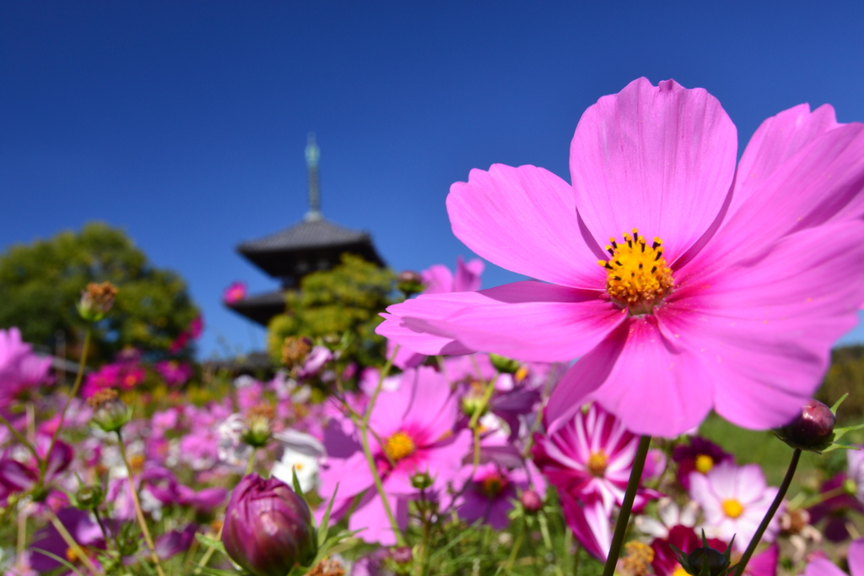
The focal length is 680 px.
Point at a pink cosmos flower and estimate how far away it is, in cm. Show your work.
Location: (396, 453)
Opposite edges: (337, 517), (447, 388)
Apparent size = sqrt((447 - 337)^2 + (517 - 388)^2) = 170 px
Actual size: about 7.4 cm
Depth = focal length * actual size / apparent size = 680 * 7.4 / 170 = 29.6 cm
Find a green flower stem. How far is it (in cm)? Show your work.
Location: (369, 453)
Opposite edges: (394, 350), (399, 545)
Apparent size = sqrt((399 - 394)^2 + (545 - 350)^2) = 195 px
Actual size: about 7.1 cm
Depth = focal length * actual size / apparent size = 680 * 7.1 / 195 = 24.8 cm
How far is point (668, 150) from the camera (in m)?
0.184
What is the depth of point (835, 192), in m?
0.155
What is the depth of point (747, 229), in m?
0.170
